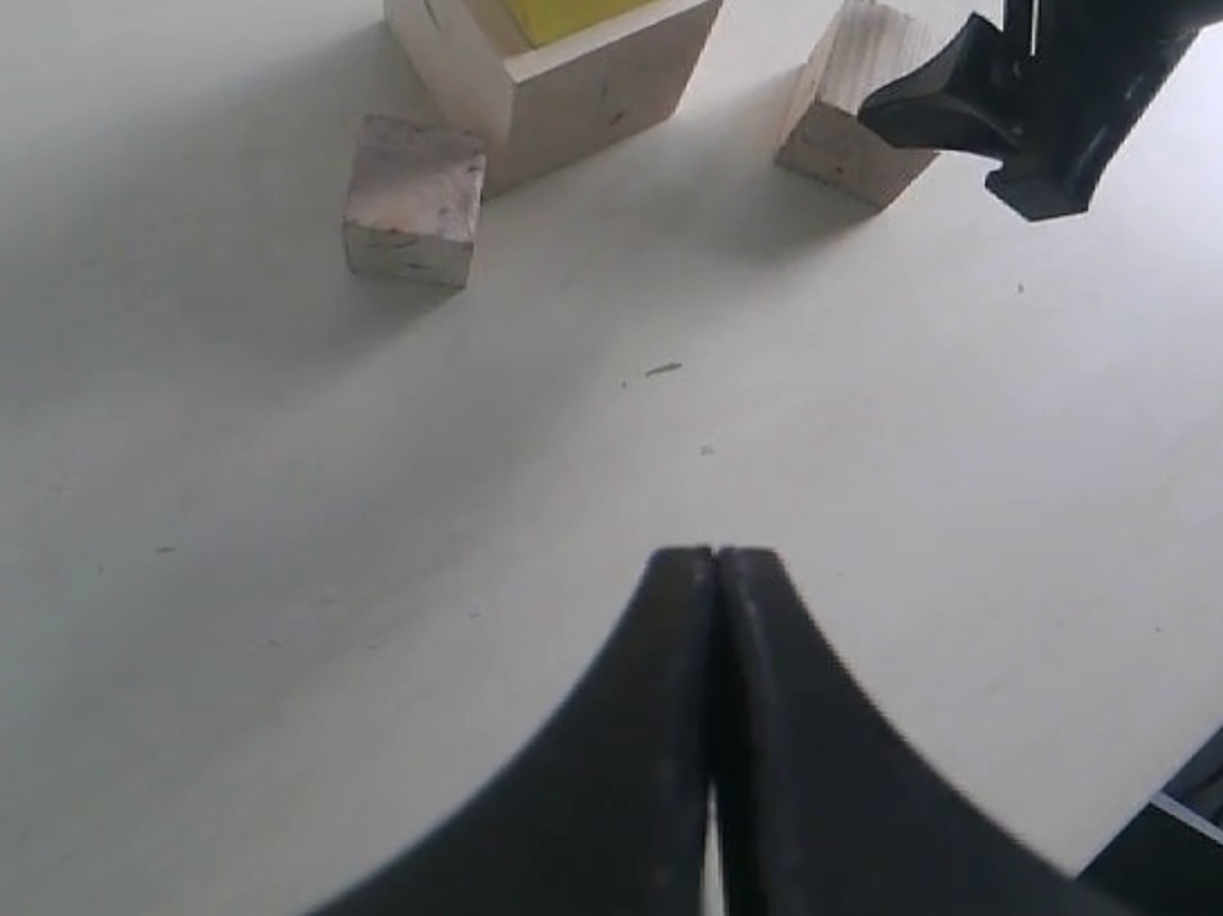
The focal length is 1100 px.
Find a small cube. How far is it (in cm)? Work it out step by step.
Location: (411, 216)
Endpoints: (402, 280), (424, 126)
Apparent span = √((424 - 402)² + (280 - 126)²) = 156 px
Physical span ≈ 5.2 cm
Distance = focal length × physical span / apparent span = 1100 × 5.2 / 156 = 36.7 cm
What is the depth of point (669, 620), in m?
0.098
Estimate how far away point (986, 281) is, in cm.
43.3
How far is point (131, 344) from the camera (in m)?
0.347
